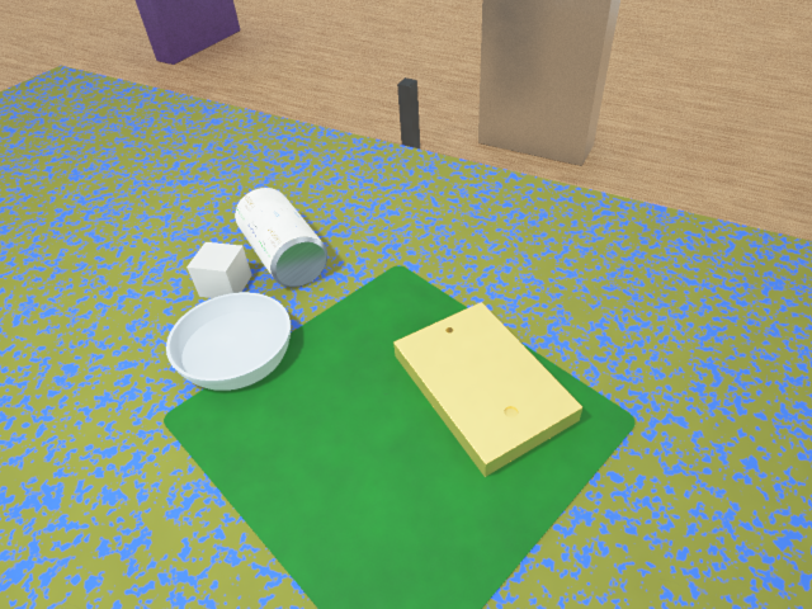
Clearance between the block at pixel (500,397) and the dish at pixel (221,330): 10 cm
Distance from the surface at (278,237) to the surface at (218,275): 8 cm
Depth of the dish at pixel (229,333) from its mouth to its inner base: 2 cm
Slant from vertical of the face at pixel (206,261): 89°
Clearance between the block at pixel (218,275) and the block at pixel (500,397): 20 cm
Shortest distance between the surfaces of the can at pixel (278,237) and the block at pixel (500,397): 15 cm
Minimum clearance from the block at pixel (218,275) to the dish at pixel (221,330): 2 cm
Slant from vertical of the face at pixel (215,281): 0°
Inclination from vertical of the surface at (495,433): 90°
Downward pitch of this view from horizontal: 44°
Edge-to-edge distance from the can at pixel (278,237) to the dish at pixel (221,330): 3 cm
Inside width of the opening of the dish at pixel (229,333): 11 cm
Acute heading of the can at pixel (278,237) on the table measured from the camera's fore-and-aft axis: 27°
